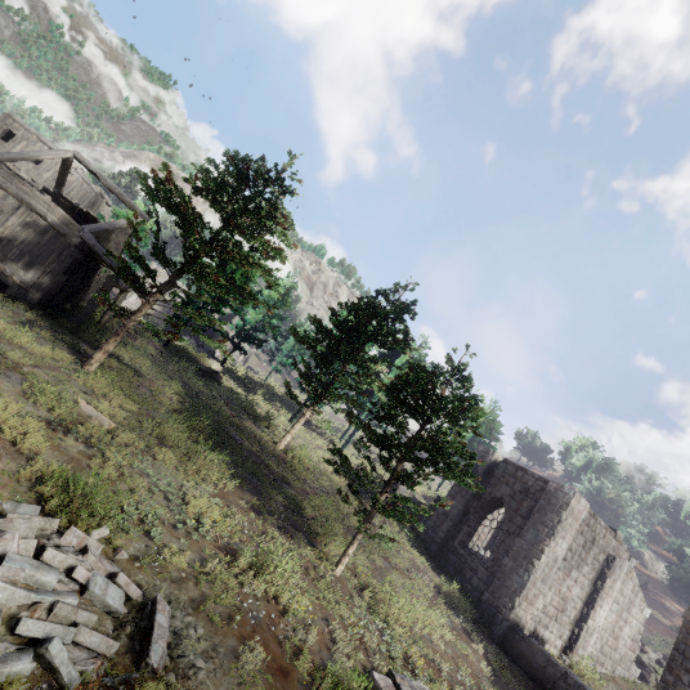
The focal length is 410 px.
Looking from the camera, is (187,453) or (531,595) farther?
(531,595)

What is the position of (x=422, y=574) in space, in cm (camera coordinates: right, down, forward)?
(327, 950, 1763)

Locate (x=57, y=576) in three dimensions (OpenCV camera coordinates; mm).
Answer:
(-4066, 3251, 6176)

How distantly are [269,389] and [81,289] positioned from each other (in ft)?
72.0

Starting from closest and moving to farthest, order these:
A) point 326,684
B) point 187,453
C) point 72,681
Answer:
point 72,681 → point 326,684 → point 187,453

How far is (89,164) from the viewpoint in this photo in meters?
22.5

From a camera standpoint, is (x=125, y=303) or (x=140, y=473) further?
(x=125, y=303)

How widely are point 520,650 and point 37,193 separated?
27.1 meters

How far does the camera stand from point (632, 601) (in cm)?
2180

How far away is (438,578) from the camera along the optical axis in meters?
18.5

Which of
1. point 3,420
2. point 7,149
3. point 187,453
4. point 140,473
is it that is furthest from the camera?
point 7,149

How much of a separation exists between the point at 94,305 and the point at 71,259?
2225mm

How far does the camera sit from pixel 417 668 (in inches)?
430

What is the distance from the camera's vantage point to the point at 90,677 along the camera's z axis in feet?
18.4

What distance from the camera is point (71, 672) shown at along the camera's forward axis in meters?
5.49

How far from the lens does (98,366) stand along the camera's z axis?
16000 millimetres

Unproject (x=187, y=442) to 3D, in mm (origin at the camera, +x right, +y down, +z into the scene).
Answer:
(-5222, 3188, 14091)

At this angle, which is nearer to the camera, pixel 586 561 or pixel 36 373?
pixel 36 373

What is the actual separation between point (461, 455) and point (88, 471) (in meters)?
9.68

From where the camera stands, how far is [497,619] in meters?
17.3

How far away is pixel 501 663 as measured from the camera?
15171mm

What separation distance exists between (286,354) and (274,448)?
26671 mm

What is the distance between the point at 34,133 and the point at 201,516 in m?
34.0
